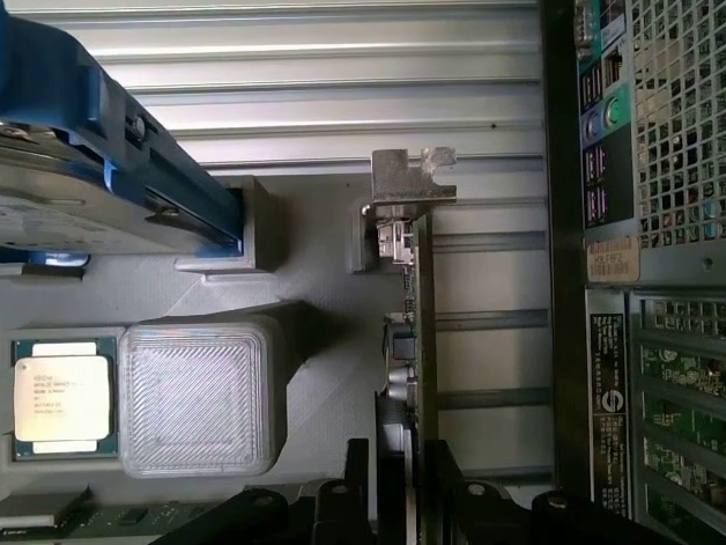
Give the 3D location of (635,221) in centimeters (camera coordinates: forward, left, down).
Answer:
(17.5, -10.5, -2.0)

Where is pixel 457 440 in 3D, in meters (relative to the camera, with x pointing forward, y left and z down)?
(0.227, -0.047, 0.084)

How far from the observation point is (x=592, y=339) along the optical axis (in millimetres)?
211

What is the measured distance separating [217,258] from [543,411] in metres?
0.174

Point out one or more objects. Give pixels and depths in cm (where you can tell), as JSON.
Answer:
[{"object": "gpu", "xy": [422, 331]}, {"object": "pc case", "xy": [569, 284], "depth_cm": 21.2}, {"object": "grey holder", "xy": [305, 378], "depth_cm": 22.1}, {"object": "cpu chip", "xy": [63, 398], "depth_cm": 20.1}]

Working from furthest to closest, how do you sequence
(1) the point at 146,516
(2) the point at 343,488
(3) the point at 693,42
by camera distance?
(1) the point at 146,516 > (3) the point at 693,42 > (2) the point at 343,488

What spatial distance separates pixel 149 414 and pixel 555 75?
0.221 m

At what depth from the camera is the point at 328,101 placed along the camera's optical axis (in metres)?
0.234

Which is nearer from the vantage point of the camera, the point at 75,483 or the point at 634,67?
the point at 634,67

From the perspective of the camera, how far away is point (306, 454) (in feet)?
0.717

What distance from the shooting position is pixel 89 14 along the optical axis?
0.232 m

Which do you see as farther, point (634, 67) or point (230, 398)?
point (634, 67)

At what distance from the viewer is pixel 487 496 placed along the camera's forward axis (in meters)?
0.099

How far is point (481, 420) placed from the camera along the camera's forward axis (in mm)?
228

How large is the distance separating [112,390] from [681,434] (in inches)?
10.30

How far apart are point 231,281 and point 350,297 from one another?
5.9cm

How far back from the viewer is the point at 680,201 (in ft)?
0.502

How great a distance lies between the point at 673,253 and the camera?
0.153 metres
